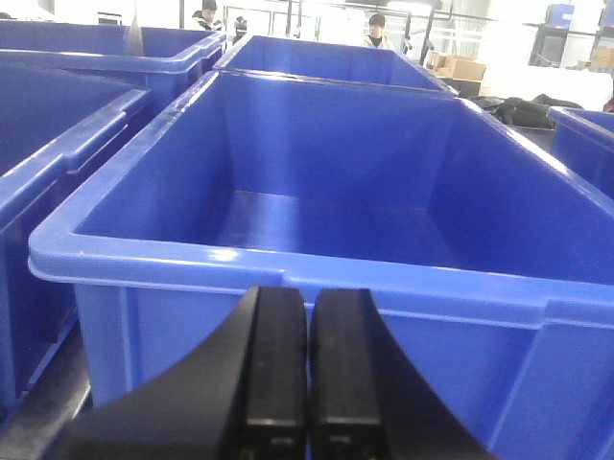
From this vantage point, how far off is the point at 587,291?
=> 0.230 m.
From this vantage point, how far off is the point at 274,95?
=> 0.640 m.
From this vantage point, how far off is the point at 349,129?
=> 0.656 m.
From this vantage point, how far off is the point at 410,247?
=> 0.588 m.
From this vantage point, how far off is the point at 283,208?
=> 0.653 m.
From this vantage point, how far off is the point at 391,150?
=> 0.666 m.
